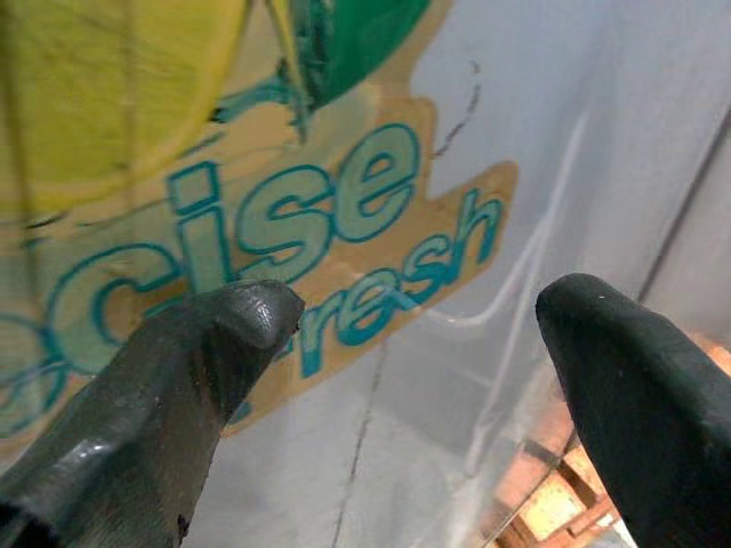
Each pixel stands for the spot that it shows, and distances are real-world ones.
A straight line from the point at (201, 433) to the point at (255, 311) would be 0.9 inches long.
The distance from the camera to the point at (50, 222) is 2.9 inches.
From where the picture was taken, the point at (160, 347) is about 2.6 inches away.
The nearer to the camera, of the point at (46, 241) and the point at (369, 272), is the point at (46, 241).
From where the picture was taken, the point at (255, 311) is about 3.2 inches away.
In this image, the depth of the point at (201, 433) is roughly 2.8 inches.
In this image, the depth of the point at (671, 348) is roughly 2.6 inches.
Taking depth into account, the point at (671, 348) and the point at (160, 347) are 2.9 inches apart.
